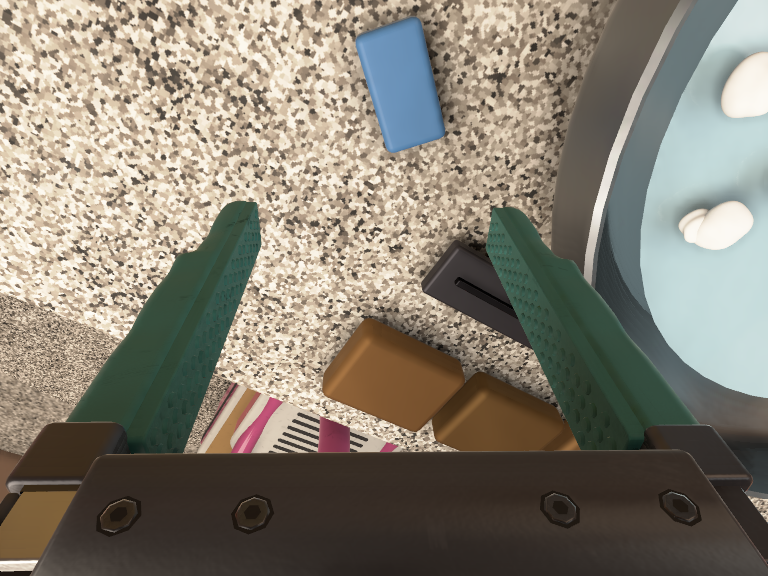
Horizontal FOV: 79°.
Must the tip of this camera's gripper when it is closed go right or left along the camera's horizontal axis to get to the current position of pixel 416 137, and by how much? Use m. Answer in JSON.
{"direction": "right", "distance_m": 0.029}

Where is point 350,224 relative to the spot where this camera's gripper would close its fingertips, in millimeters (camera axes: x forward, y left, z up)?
(271, 28, 37)

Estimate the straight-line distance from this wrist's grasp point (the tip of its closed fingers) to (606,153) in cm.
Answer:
16.7

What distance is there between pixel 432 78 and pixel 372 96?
0.047 m

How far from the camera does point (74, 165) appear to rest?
1.302 ft

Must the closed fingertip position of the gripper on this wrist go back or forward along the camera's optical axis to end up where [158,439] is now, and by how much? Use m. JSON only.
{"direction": "back", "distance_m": 0.087}

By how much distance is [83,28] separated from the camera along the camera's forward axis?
1.127 ft

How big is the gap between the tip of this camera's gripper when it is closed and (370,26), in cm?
25.3

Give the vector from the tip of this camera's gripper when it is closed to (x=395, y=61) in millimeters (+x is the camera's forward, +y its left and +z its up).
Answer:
(178, -11, 144)

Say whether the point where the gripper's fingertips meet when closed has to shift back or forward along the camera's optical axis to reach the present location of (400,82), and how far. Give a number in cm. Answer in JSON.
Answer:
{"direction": "forward", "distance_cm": 18.6}

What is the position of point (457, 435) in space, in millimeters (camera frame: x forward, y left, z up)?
(545, -85, -171)

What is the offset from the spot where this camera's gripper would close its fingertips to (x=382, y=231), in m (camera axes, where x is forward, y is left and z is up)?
(0.276, -0.001, 0.031)

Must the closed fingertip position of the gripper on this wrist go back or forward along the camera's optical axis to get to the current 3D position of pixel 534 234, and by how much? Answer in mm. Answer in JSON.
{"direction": "back", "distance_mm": 20}

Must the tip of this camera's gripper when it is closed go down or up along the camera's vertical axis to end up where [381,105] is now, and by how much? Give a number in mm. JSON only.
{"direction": "up", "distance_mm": 118}

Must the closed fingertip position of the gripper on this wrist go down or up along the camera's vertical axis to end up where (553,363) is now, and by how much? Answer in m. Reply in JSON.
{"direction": "down", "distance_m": 0.040}

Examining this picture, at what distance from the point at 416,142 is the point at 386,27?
0.085 meters

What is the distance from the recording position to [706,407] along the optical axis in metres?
0.503

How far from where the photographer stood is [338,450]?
26.62 inches

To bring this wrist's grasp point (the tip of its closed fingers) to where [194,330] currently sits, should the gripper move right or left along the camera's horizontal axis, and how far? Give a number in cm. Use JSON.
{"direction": "left", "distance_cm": 3.8}
